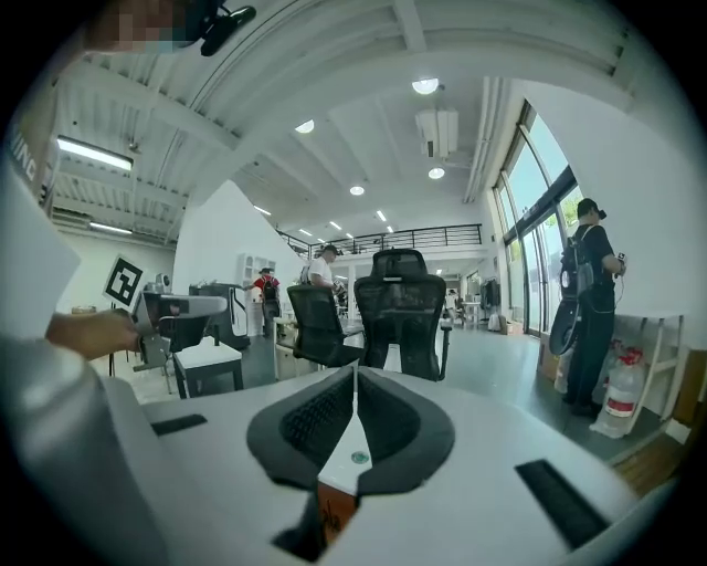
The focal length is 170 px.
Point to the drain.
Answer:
(355, 456)

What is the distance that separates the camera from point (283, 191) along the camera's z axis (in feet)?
18.35

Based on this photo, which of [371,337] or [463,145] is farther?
[463,145]

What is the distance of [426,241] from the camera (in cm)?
530.9

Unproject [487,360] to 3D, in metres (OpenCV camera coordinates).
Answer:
(1.867, 1.083, 1.900)

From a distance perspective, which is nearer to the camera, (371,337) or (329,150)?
(371,337)

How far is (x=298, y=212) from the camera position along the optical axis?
634.3 centimetres

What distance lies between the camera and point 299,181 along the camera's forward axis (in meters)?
5.11

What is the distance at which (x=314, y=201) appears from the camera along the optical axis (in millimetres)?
6157

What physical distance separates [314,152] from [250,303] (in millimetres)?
4460

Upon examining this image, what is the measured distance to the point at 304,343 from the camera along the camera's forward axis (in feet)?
4.23

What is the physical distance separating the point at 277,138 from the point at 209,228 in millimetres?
2624

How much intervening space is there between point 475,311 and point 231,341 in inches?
233.25

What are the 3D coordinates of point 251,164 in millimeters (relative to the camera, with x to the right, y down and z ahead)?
(-3344, -3840, 4111)

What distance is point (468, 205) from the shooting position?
467.5 centimetres

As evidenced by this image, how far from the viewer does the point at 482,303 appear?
4.28m

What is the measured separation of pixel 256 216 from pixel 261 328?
112.51 inches

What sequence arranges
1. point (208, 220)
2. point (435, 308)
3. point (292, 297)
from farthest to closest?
1. point (208, 220)
2. point (292, 297)
3. point (435, 308)
